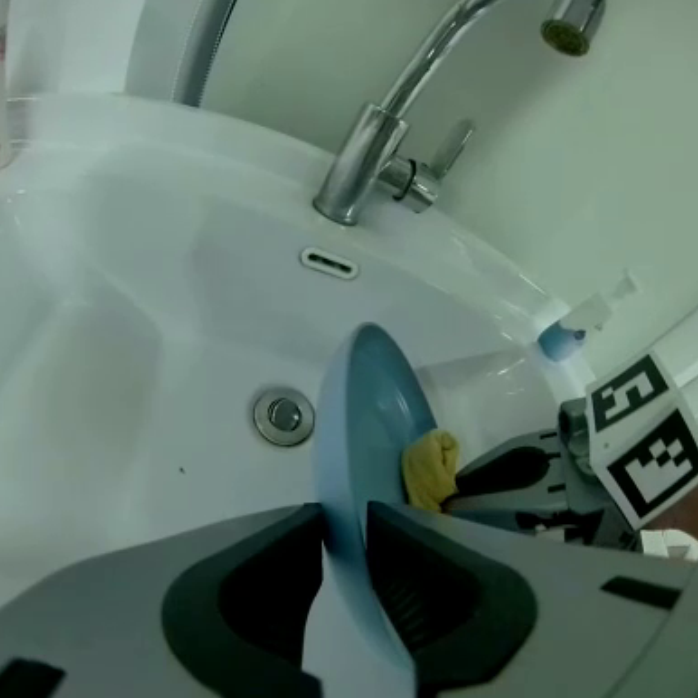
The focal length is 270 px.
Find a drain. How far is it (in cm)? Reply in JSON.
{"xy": [282, 411], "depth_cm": 26.5}
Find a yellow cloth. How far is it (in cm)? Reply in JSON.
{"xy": [431, 481], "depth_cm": 20.1}
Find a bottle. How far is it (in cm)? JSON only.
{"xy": [563, 337], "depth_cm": 33.1}
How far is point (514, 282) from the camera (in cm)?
36.5
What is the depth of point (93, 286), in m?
0.202
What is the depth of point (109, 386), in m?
0.197
